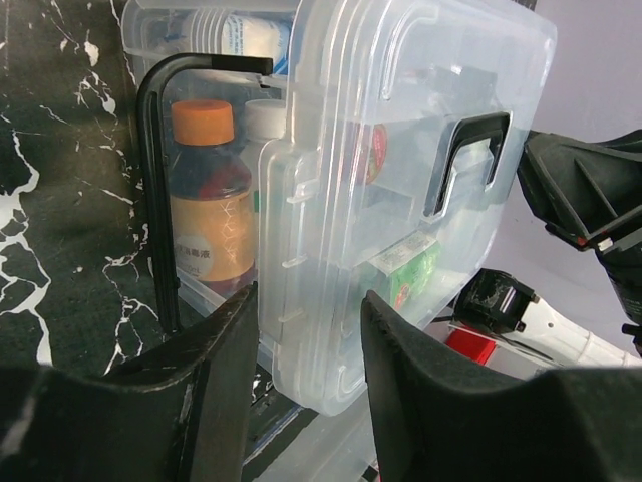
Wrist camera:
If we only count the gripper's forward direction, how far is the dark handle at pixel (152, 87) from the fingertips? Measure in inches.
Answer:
Estimated 1.9 inches.
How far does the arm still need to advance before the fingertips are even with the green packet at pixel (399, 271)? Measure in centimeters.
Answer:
2.4 centimeters.
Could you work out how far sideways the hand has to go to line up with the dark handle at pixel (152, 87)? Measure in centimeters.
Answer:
5.5 centimeters to the left, approximately.
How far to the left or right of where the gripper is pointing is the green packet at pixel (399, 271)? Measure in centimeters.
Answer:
It comes to 4.1 centimeters to the right.
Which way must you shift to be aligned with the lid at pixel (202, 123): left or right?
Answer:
Left.
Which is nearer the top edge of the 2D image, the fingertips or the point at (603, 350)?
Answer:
The fingertips are nearer the top of the 2D image than the point at (603, 350).
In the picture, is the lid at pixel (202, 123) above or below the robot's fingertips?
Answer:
In the picture, the lid at pixel (202, 123) is above the robot's fingertips.
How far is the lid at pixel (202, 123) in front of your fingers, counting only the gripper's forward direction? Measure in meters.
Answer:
About 0.061 meters along the axis.
